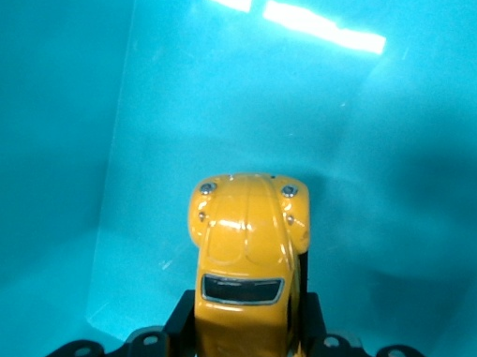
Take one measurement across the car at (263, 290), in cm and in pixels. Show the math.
Physical size ≈ 3.9 cm
Opposite edges: (196, 290), (301, 290)
Size in pixels = 301 − 196 = 105 px
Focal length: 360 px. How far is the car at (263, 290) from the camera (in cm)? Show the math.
Depth = focal length × physical size / size in pixels = 360 × 3.9 / 105 = 13.4 cm
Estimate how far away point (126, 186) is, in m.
0.221
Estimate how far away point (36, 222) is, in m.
0.176
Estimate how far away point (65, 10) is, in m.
0.150
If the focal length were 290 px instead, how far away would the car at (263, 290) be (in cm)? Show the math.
Depth = focal length × physical size / size in pixels = 290 × 3.9 / 105 = 10.8 cm
